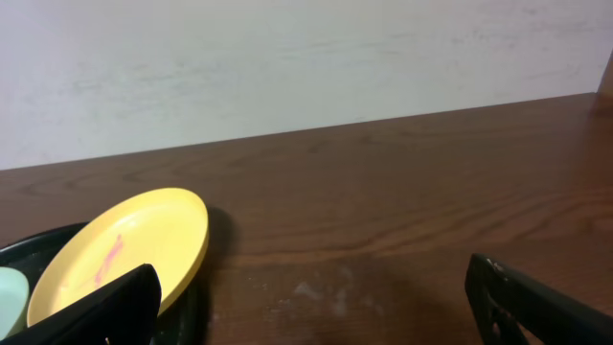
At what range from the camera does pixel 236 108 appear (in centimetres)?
61.6

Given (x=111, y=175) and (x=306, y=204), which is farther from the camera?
(x=111, y=175)

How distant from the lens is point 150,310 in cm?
9.1

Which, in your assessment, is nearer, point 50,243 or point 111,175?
point 50,243

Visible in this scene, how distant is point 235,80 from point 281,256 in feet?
1.24

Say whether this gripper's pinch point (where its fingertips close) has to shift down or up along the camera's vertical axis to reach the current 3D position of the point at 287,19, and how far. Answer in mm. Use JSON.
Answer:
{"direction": "up", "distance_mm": 300}

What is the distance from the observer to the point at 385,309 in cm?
27.3

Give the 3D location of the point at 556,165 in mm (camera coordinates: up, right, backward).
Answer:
(8, 353, -430)

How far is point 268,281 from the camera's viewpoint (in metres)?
0.32

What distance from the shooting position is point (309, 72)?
1.923ft

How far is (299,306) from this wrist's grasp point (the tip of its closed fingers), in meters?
0.21

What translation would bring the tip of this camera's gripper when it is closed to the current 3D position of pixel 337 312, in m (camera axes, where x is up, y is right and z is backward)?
(-0.091, 0.030, -0.181)

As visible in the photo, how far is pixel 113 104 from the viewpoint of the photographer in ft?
1.97

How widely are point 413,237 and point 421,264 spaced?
39mm

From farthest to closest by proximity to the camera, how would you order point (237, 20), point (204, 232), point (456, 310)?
point (237, 20)
point (204, 232)
point (456, 310)

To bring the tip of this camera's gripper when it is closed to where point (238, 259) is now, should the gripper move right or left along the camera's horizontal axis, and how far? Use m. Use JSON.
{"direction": "left", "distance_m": 0.073}

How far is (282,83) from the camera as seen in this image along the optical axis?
1.952ft

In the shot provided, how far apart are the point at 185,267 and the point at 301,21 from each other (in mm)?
444

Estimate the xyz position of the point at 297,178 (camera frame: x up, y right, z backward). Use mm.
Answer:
(-12, -10, -484)

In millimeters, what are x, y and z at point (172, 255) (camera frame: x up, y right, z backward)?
(-90, -140, -331)

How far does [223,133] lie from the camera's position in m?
0.64

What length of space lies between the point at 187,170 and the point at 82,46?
0.947ft

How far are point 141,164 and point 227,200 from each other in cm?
25.7

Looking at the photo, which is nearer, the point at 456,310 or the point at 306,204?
the point at 456,310

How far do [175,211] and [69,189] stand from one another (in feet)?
1.01

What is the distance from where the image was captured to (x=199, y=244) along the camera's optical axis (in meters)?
0.31

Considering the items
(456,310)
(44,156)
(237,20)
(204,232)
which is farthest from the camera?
(44,156)
